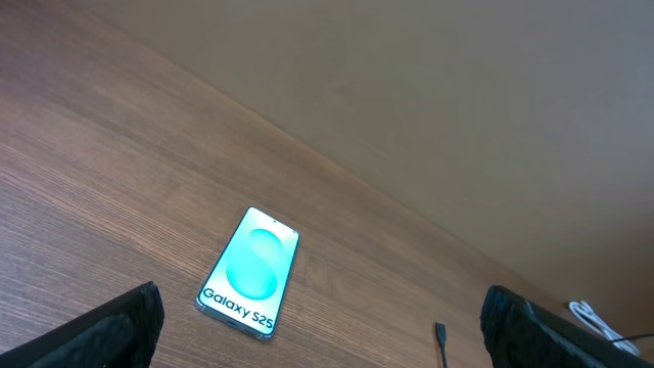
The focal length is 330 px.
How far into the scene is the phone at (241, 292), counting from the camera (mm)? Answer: 281
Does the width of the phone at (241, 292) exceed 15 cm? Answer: Nope
